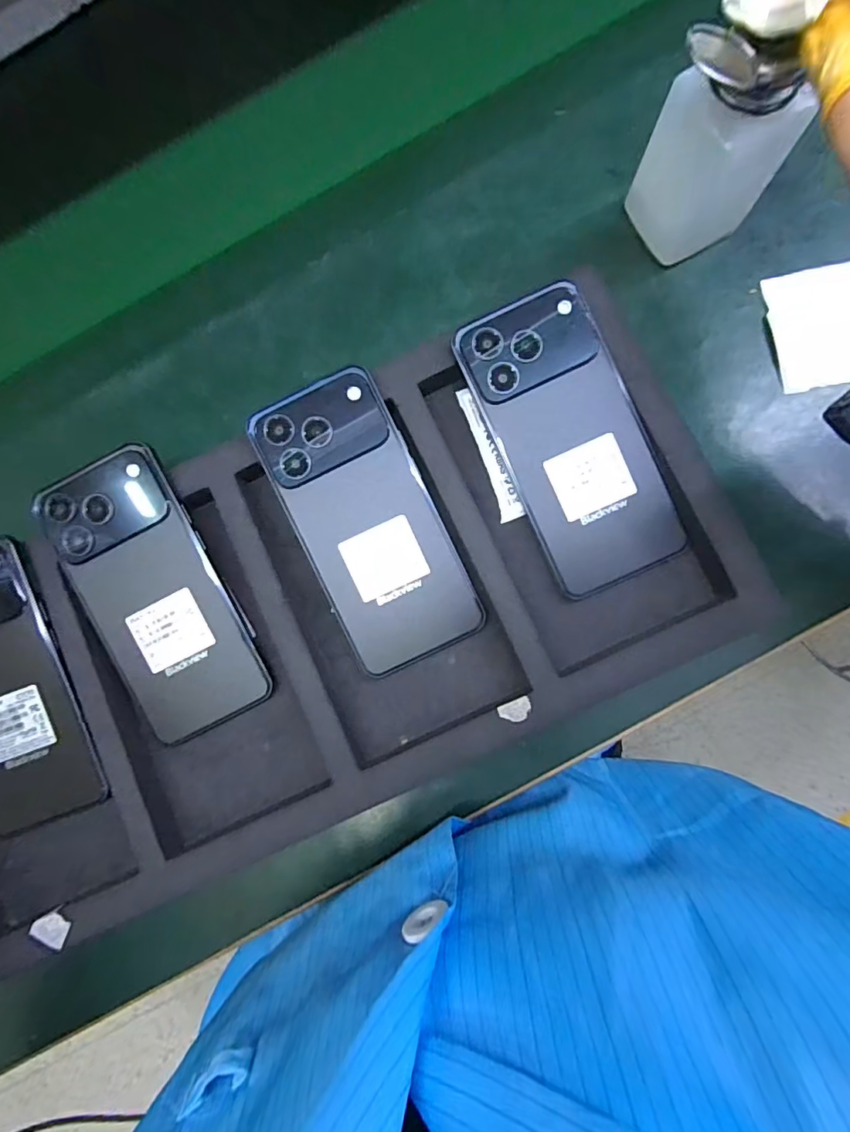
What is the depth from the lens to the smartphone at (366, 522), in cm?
27.9
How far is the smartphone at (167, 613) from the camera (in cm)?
28.6
